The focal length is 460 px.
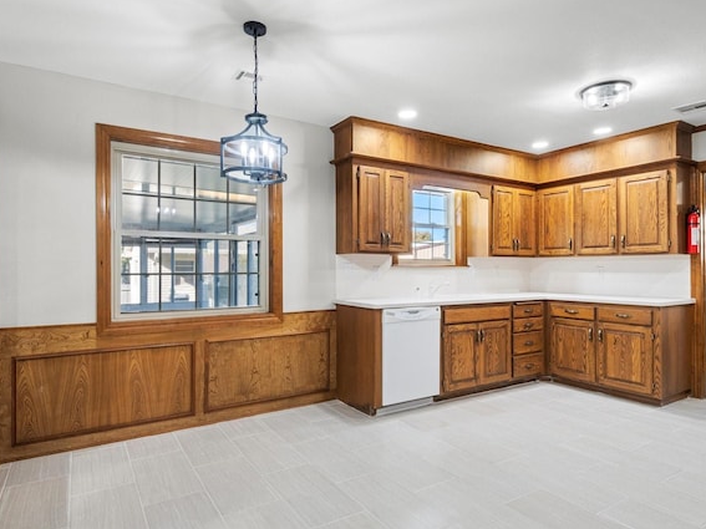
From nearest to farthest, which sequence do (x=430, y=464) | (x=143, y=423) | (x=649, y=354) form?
(x=430, y=464) < (x=143, y=423) < (x=649, y=354)

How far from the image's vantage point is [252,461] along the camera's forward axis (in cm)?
297

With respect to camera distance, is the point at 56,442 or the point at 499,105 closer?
the point at 56,442

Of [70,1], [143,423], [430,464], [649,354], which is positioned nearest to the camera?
[70,1]

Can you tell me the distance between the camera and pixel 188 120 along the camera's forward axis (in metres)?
3.64

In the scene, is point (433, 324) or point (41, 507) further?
point (433, 324)

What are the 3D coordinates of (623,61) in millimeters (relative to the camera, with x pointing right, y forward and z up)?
(1735, 2979, 1303)

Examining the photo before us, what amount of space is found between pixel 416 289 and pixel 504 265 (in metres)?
1.42

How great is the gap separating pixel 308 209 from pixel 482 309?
6.31 feet

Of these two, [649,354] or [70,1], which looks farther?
[649,354]

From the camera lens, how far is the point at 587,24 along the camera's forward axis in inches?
99.6

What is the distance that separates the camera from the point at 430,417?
380 centimetres

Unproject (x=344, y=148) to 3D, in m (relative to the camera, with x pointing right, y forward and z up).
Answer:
(-0.08, 4.17, 1.04)

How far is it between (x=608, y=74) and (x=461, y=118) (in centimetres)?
121

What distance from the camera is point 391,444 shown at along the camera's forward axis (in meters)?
3.22

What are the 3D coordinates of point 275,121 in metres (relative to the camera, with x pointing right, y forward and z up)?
(-0.68, 4.07, 1.26)

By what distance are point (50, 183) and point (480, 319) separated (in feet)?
12.1

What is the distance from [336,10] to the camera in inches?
94.0

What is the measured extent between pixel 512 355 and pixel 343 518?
293cm

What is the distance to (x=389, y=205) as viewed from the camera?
4.29 metres

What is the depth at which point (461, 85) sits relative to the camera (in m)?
3.36

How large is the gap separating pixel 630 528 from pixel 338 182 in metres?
3.29

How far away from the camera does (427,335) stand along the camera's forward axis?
4.10 metres
